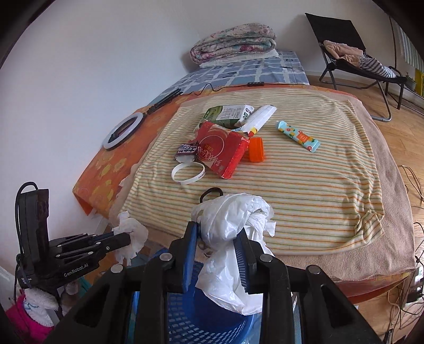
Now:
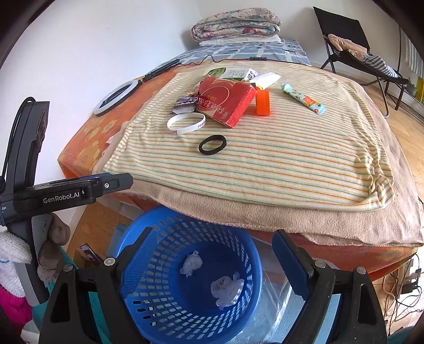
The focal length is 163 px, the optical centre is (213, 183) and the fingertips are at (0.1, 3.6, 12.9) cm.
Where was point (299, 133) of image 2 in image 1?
[290, 179]
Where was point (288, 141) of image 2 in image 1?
[279, 190]
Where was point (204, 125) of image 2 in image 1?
[204, 176]
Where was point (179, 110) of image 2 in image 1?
[181, 158]
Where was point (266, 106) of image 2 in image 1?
[259, 154]
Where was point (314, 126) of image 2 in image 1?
[306, 168]
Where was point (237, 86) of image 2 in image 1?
[231, 137]
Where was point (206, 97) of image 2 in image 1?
[204, 147]
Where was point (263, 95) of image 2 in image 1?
[255, 144]
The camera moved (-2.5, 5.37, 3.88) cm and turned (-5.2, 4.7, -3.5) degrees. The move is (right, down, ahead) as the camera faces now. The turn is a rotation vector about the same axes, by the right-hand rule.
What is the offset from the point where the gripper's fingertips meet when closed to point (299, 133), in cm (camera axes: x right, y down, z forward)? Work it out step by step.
Same point in image 1: (290, 179)
Lens distortion: too large to triangulate
Depth ~ 21.4 cm
Right of the camera ~ 13.1 cm
Down from the camera ~ -7.6 cm
Offset = (right, down, depth) - fingertips = (13.1, -7.6, 21.4) - (0.1, 3.6, 12.9) = (13.0, -11.2, 8.5) cm
Between the fingers? no
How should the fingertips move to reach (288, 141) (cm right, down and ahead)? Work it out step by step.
Same point in image 1: (279, 190)
Lens distortion: too large to triangulate
Depth ~ 20.9 cm
Right of the camera ~ 10.7 cm
Down from the camera ~ -6.1 cm
Offset = (right, down, depth) - fingertips = (10.7, -6.1, 20.9) - (0.1, 3.6, 12.9) = (10.6, -9.7, 8.0) cm
Between the fingers? no
